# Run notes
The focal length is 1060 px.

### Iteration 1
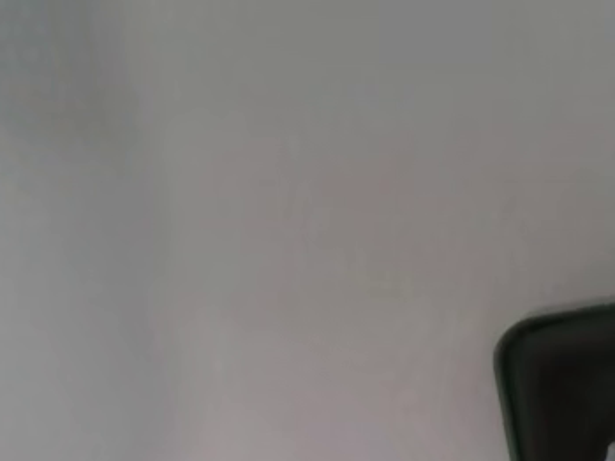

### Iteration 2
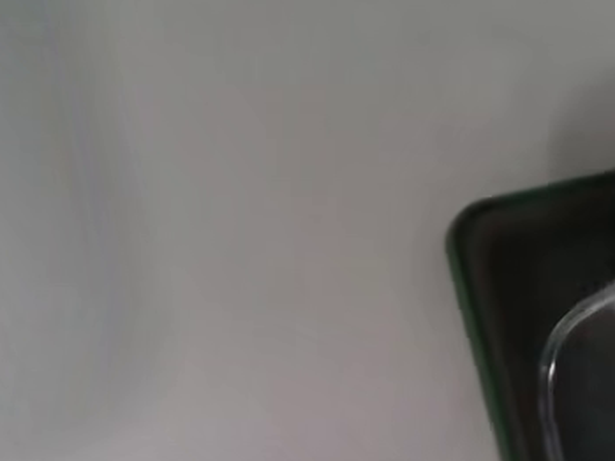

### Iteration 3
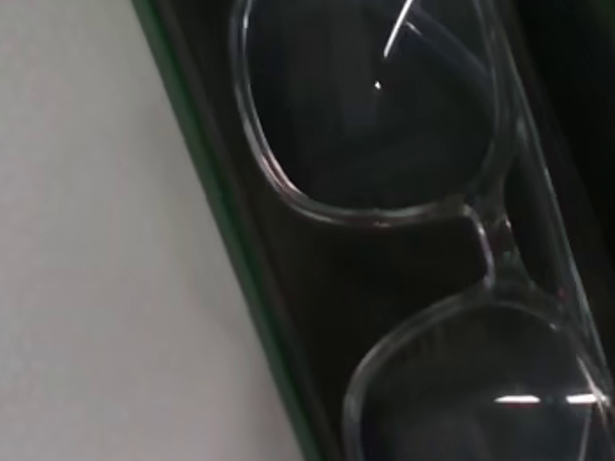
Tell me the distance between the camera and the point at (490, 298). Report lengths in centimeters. approx. 19.5 centimeters
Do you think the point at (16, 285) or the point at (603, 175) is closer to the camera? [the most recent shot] the point at (603, 175)
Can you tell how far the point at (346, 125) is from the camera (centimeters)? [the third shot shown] approx. 19.7 centimeters
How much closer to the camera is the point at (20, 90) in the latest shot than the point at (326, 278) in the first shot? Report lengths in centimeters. 4.0 centimeters
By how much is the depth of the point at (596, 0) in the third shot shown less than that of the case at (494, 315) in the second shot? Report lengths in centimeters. 9.5 centimeters
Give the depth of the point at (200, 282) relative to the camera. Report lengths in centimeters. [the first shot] approx. 24.6 centimeters
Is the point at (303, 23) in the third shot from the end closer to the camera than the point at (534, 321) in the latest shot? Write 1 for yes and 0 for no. 0
